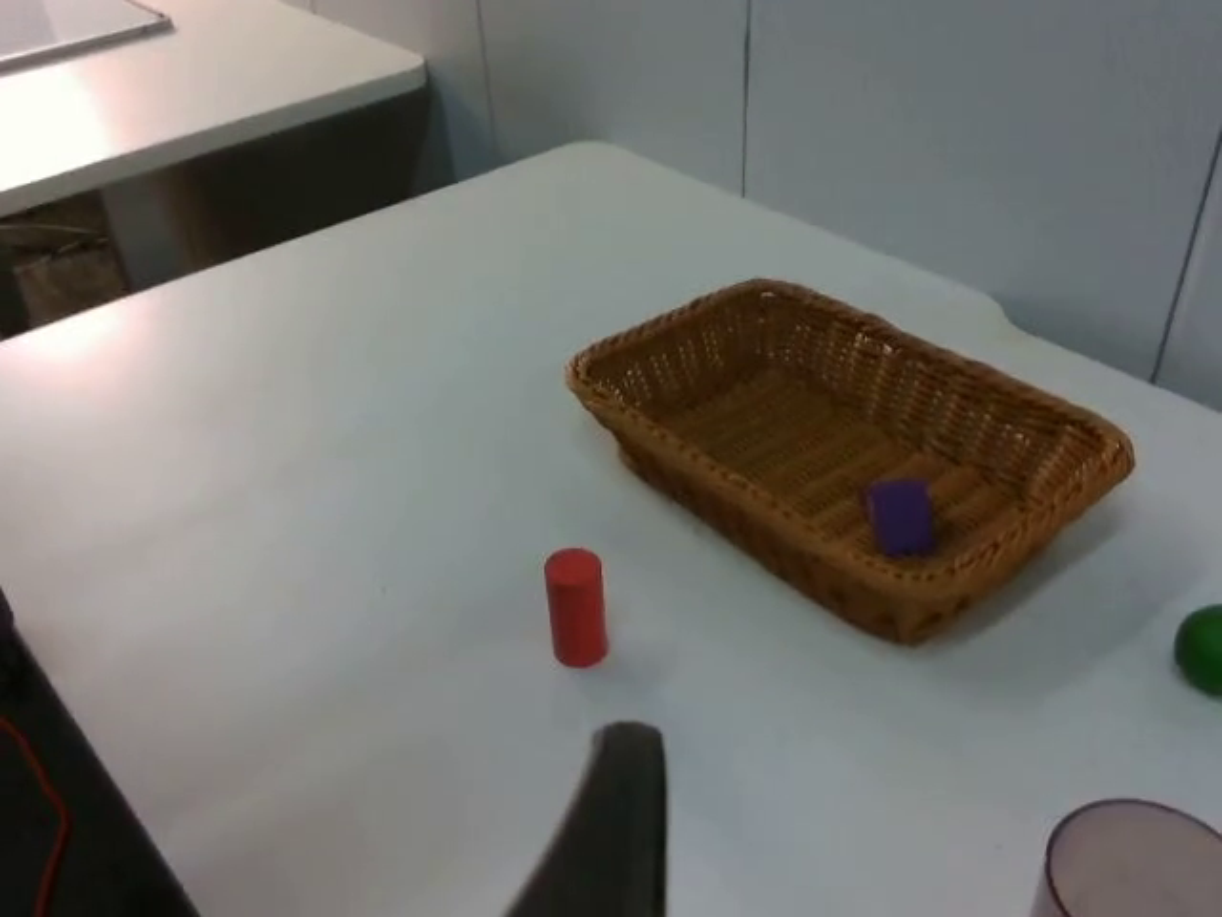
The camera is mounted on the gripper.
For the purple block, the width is 3.4 cm.
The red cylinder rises 6.0 cm from the tabletop.
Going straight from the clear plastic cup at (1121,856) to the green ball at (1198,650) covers 18.4 cm.
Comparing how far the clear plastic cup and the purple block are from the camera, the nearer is the clear plastic cup.
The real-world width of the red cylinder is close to 2.7 cm.
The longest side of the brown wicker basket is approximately 29.9 cm.
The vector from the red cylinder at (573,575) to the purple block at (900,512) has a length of 19.5 cm.
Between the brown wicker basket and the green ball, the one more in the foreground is the green ball.
